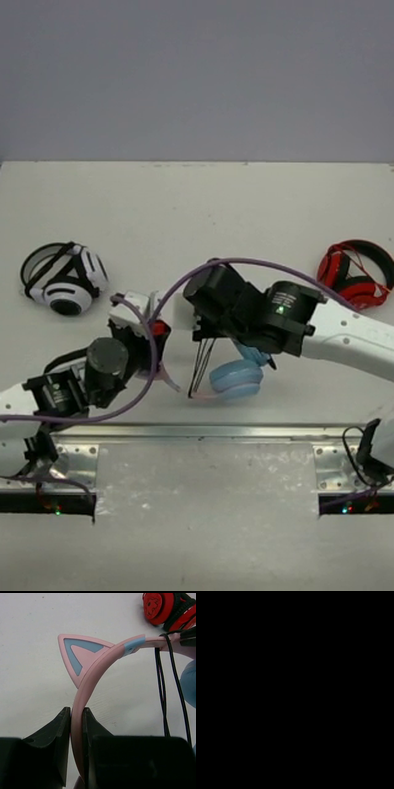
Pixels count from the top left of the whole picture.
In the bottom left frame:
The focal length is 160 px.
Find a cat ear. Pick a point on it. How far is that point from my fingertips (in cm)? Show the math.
Where the fingertips would meet: at (76, 710), depth ≈ 14.9 cm
Cat ear: at (78, 655), depth ≈ 14.5 cm
Forward = object depth - fingertip depth = 14.5 - 14.9 = -0.4 cm
Right of the fingertips ≈ 0.2 cm
Down from the fingertips ≈ -5.1 cm
Straight-line distance = √(forward² + right² + down²) = √((-0.4)² + 0.2² + (-5.1)²) = 5.1 cm
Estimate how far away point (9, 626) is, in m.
0.361
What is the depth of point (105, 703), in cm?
32.1
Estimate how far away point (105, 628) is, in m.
0.410
